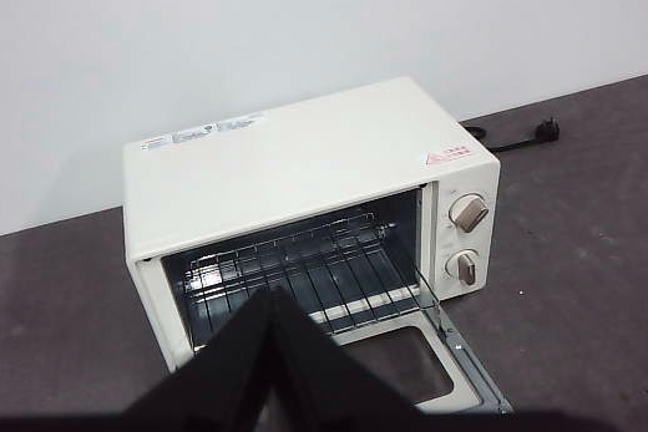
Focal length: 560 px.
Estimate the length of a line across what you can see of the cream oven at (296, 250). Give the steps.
True size ≈ 37.1 cm
Edge pixels: (127, 258), (489, 243)
Size in the image = √((489 - 127)² + (258 - 243)²) = 362 px
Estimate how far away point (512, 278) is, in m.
0.69
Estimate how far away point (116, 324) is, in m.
0.72
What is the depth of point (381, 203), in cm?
71.6
